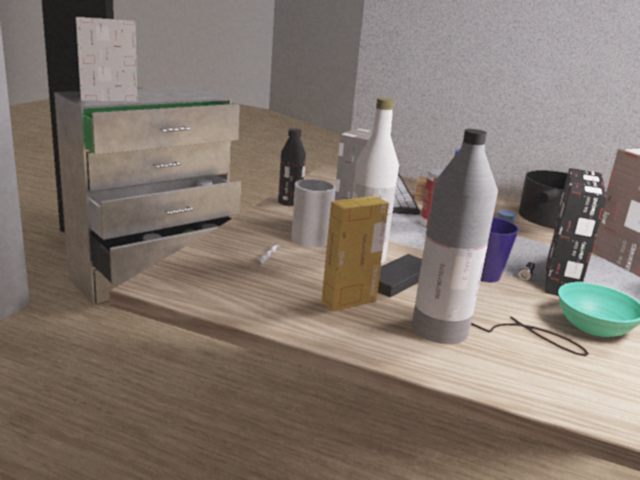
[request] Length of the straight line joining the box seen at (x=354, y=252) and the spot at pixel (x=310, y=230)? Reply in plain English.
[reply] 25.4 cm
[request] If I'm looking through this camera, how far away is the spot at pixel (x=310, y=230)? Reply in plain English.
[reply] Roughly 121.4 cm from the viewpoint.
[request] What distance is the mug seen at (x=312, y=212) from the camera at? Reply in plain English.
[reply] Looks like 119.9 cm.
